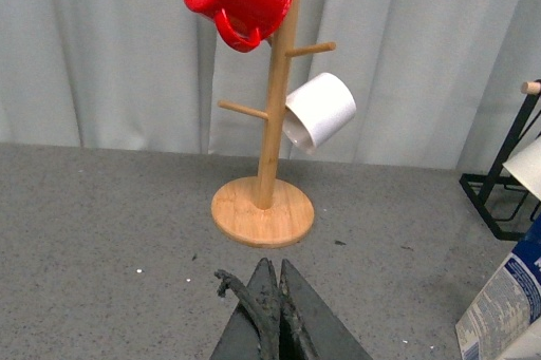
**Compute the real length of the small white cup seen at <320, 106>. In centimetres, please. No need to be exact.**
Probably 9 centimeters.

**Can you tell whether the small white cup seen at <320, 106> is broader than 8 centimeters? Reply YES or NO.**
NO

**camera to the small white cup seen at <320, 106> distance pls
In centimetres, please. No need to be exact.**
The depth is 45 centimeters.

